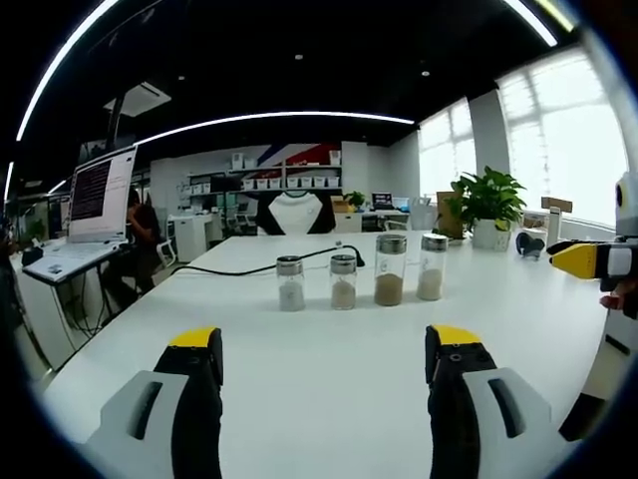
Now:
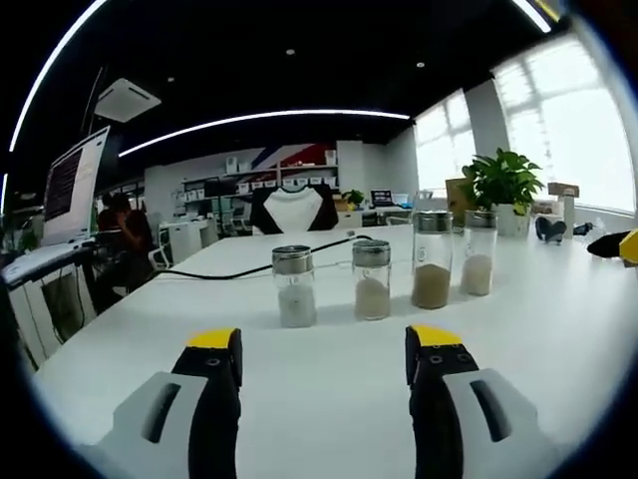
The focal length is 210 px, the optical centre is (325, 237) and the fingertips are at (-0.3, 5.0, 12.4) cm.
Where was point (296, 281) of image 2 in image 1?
[291, 279]
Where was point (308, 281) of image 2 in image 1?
[299, 280]
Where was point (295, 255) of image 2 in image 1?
[292, 264]
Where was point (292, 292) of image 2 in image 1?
[289, 287]
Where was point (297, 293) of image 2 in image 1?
[292, 288]
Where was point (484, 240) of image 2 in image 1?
[437, 259]
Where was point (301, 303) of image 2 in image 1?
[294, 295]
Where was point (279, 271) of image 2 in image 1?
[281, 274]
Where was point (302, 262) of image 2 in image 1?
[296, 268]
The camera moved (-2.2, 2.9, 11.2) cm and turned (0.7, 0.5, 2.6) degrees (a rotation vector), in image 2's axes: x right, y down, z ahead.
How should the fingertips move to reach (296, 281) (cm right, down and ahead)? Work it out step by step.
Same point in image 1: (291, 279)
Lens distortion: small
With the camera's turn undone = (291, 279) rotated by (-0.7, -0.5, -2.6) degrees = (291, 283)
Shift in x = 291 - 296 = -5 px, too small to triangulate
Depth by eye: about 21.3 cm
Right of the camera = (x - centre x) * depth / focal length = (296 - 325) * 21.3 / 210 = -2.9 cm
Down from the camera = (y - centre y) * depth / focal length = (281 - 237) * 21.3 / 210 = 4.5 cm
Offset = (right, down, depth) - fingertips = (-2.9, 4.5, 21.3) - (-0.3, 5.0, 12.4) = (-2.6, -0.5, 8.9) cm
Between the fingers? no
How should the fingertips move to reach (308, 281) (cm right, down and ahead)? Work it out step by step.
Same point in image 1: (299, 280)
Lens distortion: small
With the camera's turn undone = (299, 280) rotated by (-0.7, -0.5, -2.6) degrees = (299, 284)
Shift in x = 299 - 308 = -9 px, too small to triangulate
Depth by eye: about 22.0 cm
Right of the camera = (x - centre x) * depth / focal length = (308 - 325) * 22.0 / 210 = -1.8 cm
Down from the camera = (y - centre y) * depth / focal length = (281 - 237) * 22.0 / 210 = 4.6 cm
Offset = (right, down, depth) - fingertips = (-1.8, 4.6, 22.0) - (-0.3, 5.0, 12.4) = (-1.5, -0.4, 9.6) cm
Between the fingers? no
